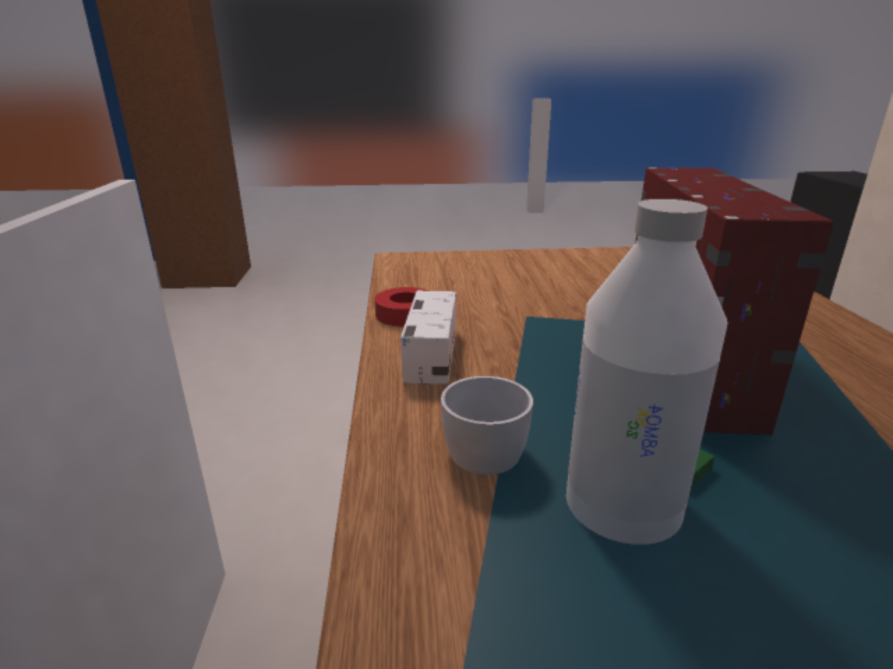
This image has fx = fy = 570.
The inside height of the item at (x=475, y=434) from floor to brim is 4 cm.
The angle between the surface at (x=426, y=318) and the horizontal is 0 degrees.
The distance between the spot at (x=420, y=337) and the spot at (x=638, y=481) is 21 cm.
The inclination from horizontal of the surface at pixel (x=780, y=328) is 90 degrees.
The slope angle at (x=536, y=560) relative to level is 0 degrees.
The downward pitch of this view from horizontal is 25 degrees.
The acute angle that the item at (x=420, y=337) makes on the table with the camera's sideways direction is 86 degrees.
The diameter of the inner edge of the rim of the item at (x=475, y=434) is 5 cm.
